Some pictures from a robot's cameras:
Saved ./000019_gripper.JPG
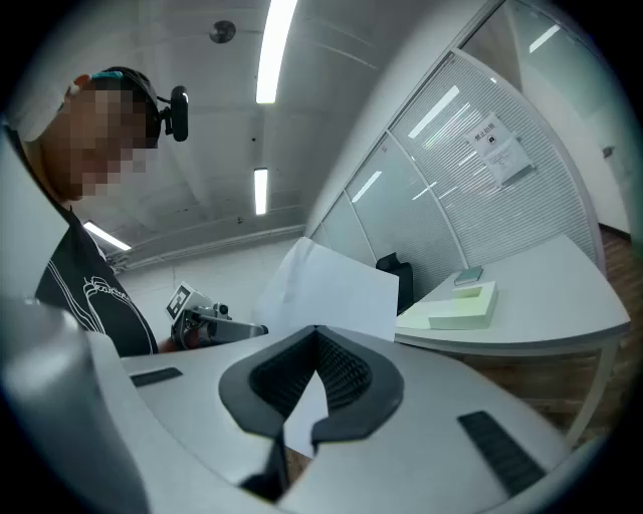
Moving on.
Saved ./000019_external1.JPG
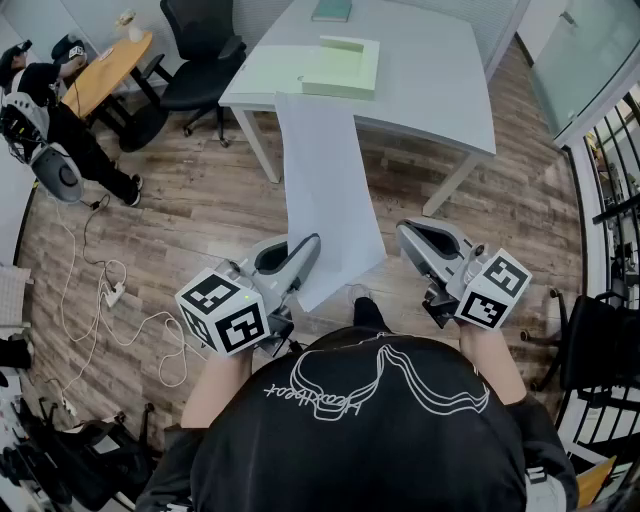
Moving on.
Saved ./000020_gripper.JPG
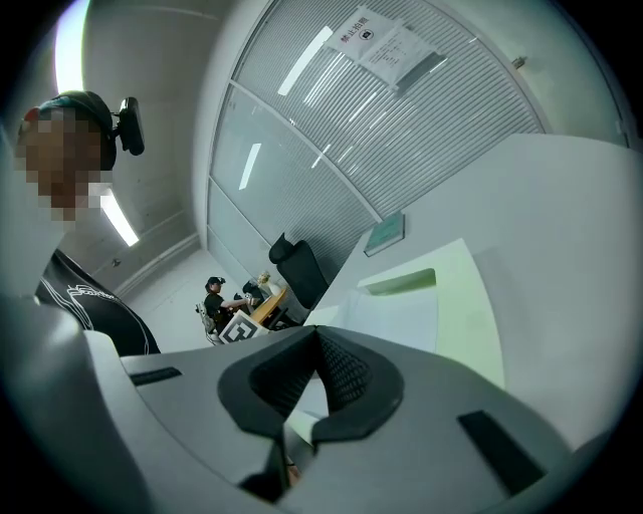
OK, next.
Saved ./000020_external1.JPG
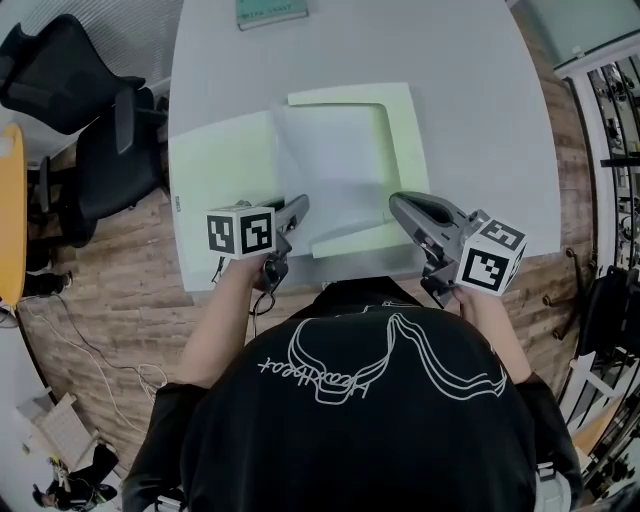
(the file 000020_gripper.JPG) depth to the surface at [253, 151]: 1.05 metres.
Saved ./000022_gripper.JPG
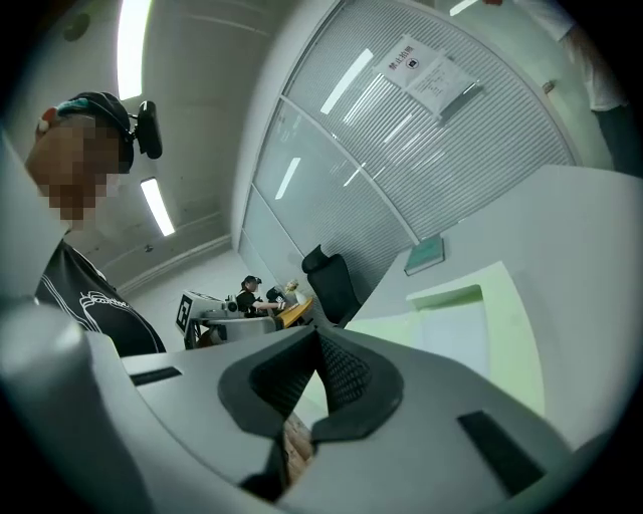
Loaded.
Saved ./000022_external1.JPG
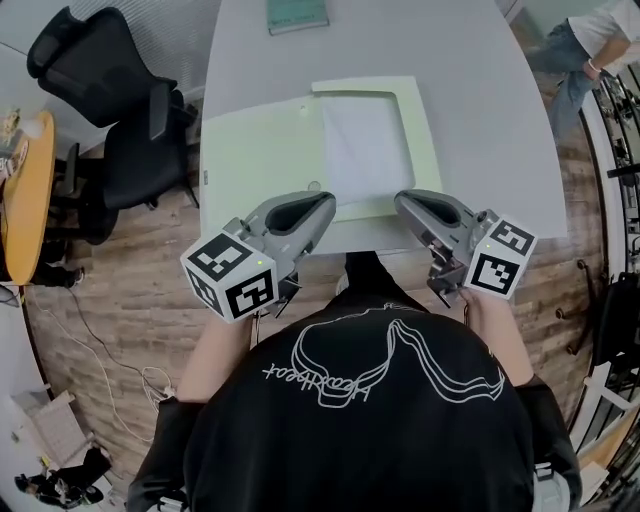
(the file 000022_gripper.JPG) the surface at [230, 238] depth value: 3.46 metres.
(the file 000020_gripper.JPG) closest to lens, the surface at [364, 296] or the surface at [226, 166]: The surface at [364, 296].
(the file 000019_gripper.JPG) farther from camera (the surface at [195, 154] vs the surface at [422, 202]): The surface at [195, 154].
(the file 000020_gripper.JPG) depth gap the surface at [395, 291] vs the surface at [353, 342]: 0.23 metres.
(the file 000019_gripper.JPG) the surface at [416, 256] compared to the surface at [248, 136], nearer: The surface at [416, 256].
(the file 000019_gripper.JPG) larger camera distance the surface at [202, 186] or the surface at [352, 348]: The surface at [202, 186].
